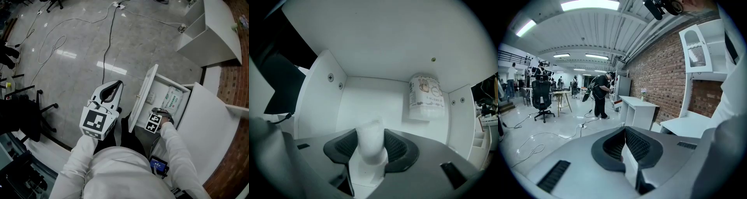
pixel (387,147) depth (from camera)	3.4 inches.
